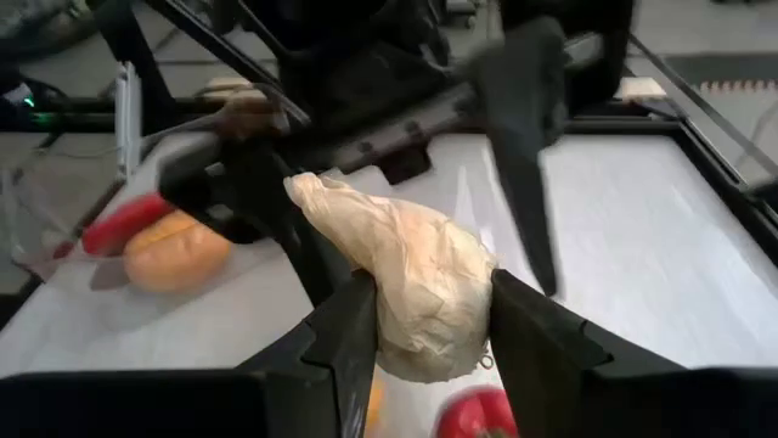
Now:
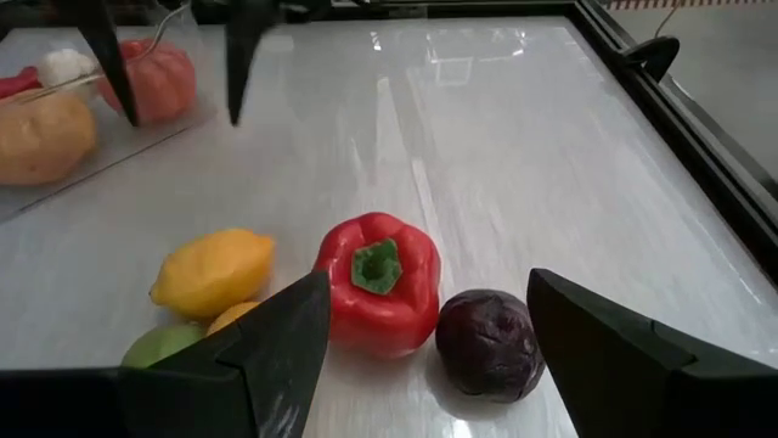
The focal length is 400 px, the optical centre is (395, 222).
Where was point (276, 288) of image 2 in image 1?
[380, 428]
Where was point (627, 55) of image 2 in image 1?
[746, 191]
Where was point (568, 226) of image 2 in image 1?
hidden
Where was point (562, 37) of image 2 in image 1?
[668, 161]
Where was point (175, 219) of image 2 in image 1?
hidden
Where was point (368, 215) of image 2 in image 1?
[487, 396]
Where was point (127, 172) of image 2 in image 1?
[249, 281]
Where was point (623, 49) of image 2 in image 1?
[740, 183]
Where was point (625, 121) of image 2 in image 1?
[747, 266]
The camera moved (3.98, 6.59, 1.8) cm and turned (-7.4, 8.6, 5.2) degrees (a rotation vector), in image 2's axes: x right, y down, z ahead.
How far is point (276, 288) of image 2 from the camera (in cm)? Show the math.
Same point in image 1: (380, 428)
Lens distortion: small
Corrected for the turn = (380, 428) rotated by (7.4, -8.6, -5.2) degrees = (337, 372)
Shift in y = 372 - 288 = 84 px
Pixels from centre = 372 - 222 = 150 px
Depth = (focal length * move down - pixels from centre * move ahead) / shift = (400 * 6.59 - 150 * 1.8) / 84 = (2636 - 270) / 84 = 2366 / 84 = 28.2 cm
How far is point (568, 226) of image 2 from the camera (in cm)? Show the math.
Same point in image 1: hidden, so can't triangulate
Depth by eye ~ 31.8 cm
